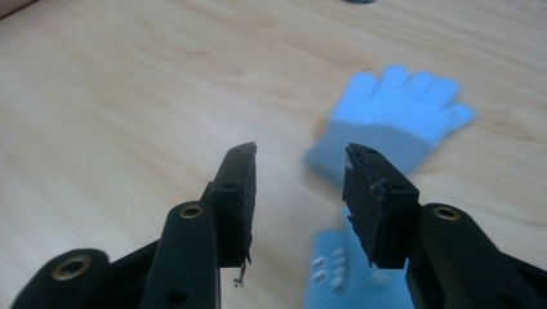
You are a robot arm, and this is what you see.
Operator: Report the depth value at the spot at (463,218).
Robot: 2.7 inches or so.
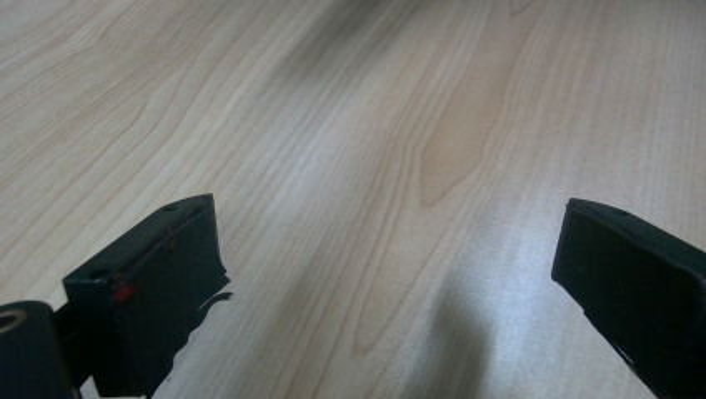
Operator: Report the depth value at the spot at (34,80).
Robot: 6.5 inches or so.
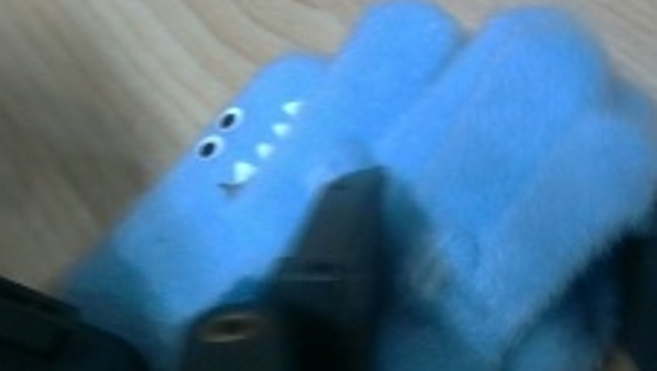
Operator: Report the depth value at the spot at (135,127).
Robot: 6.0 inches or so.
